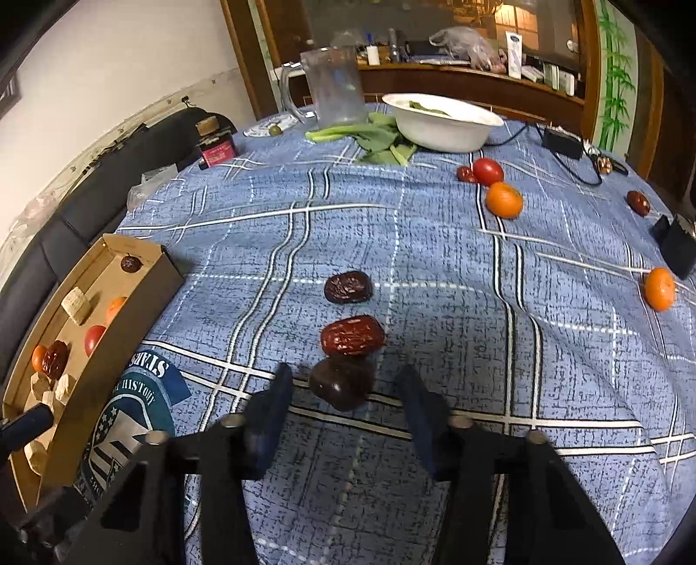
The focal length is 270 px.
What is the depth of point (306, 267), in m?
0.18
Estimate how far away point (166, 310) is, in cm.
18.0
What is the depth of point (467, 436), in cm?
6.5
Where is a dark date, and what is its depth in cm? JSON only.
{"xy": [349, 287], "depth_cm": 14.9}
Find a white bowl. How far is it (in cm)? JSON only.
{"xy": [460, 132], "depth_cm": 22.6}
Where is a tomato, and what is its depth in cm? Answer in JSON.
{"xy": [489, 173], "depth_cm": 20.0}
